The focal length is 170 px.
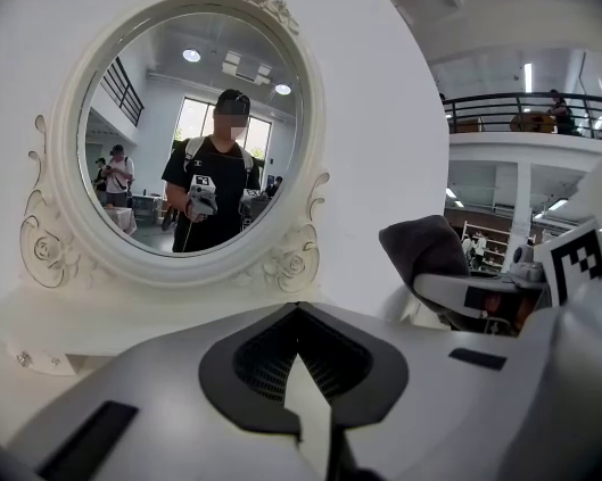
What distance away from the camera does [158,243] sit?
26.8 centimetres

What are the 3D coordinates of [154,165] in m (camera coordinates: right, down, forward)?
(-0.270, -0.132, 0.236)

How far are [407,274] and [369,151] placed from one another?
1.485 ft

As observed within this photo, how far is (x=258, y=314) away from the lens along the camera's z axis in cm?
9.5

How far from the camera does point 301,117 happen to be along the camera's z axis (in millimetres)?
332

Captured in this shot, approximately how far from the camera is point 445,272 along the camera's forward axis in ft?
0.48

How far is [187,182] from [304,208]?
248 millimetres

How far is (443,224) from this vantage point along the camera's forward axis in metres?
0.16

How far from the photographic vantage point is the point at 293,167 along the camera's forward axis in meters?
0.35

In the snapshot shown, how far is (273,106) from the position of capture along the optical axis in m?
0.31

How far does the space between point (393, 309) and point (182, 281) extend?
1.07 meters

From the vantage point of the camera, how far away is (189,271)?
274mm

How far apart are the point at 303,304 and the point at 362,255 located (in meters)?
0.53

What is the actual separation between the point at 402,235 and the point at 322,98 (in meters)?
0.37

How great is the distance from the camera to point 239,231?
33.2 cm

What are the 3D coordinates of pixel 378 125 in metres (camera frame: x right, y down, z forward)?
(0.264, -0.379, 0.474)

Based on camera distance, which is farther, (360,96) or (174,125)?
(360,96)

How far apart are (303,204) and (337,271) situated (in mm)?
266

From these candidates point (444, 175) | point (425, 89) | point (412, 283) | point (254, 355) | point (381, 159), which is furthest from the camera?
point (444, 175)

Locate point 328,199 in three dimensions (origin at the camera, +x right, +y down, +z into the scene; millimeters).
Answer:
(70, -104, 426)

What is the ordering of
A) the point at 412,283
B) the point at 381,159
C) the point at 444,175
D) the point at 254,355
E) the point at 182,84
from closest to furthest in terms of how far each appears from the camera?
the point at 254,355 → the point at 412,283 → the point at 182,84 → the point at 381,159 → the point at 444,175

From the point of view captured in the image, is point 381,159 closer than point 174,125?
No

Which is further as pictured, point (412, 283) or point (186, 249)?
point (186, 249)
